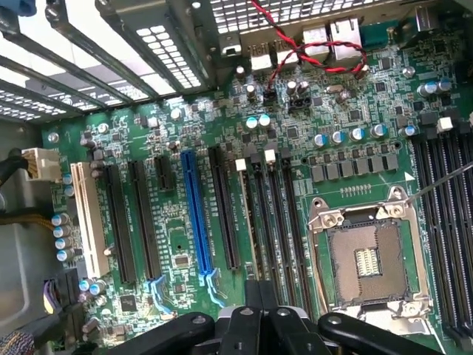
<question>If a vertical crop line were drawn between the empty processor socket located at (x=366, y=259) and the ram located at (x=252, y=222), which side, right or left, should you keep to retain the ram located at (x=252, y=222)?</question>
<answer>left</answer>
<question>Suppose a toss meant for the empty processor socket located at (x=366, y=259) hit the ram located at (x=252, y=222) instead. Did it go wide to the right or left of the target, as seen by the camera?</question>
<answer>left</answer>
